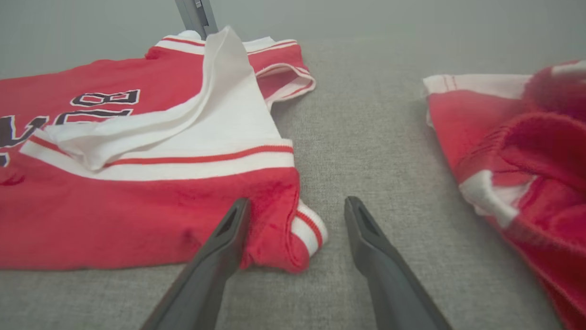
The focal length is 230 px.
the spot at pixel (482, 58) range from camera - 210 millimeters.
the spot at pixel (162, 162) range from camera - 122 millimeters.
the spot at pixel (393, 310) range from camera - 58 millimeters.
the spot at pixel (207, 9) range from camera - 531 millimeters.
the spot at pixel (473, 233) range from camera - 95 millimeters.
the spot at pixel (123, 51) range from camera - 595 millimeters.
